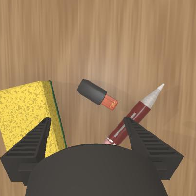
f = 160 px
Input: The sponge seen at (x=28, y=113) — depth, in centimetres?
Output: Roughly 15.5 cm from the viewpoint.
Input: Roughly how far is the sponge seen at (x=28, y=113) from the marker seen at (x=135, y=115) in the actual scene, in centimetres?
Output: Roughly 10.8 cm.
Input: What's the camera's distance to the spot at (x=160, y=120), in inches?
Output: 7.3 in from the camera.
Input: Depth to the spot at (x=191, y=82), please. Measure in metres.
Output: 0.179 m from the camera.
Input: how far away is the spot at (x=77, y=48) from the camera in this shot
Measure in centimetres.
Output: Maybe 17.8 cm.
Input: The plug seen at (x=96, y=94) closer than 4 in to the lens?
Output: nope
